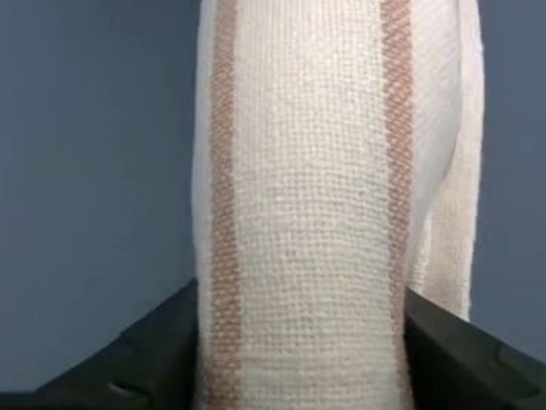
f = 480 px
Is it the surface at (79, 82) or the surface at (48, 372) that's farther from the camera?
surface at (79, 82)
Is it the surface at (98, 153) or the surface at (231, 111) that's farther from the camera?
surface at (98, 153)
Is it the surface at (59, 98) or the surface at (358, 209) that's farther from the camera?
surface at (59, 98)
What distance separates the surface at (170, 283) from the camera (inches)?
4.5
